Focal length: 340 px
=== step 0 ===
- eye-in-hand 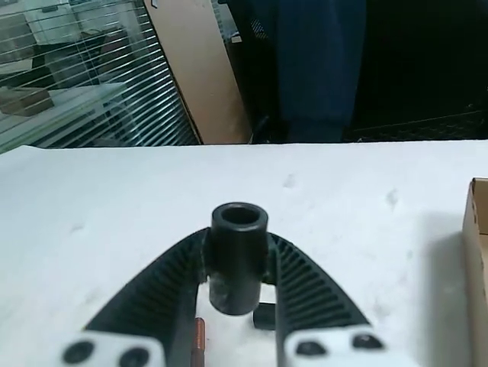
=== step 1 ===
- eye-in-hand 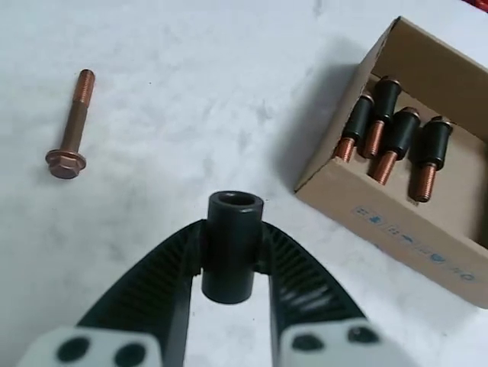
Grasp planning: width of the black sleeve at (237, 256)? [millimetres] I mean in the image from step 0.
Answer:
About 23 mm across.
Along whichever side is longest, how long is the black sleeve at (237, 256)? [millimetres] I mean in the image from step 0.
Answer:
Roughly 43 mm at its longest.
